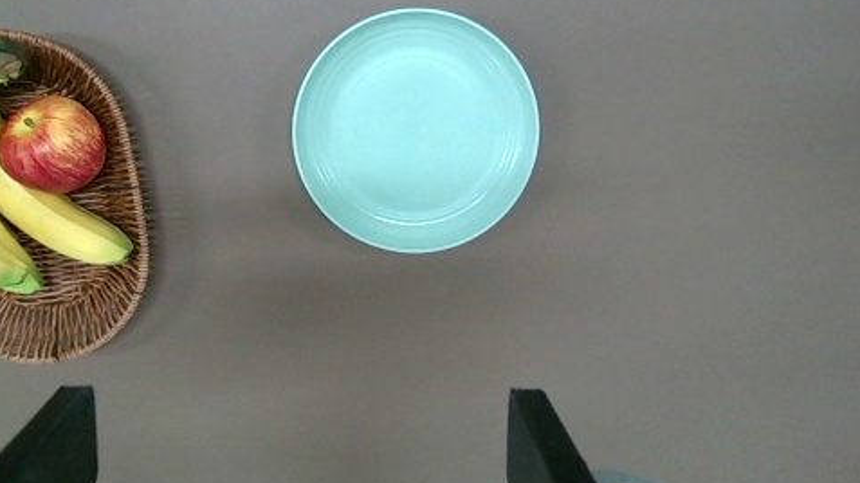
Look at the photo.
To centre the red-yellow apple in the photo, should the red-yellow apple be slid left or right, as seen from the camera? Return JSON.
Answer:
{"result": "right"}
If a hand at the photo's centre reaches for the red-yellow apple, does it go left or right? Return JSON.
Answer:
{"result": "left"}
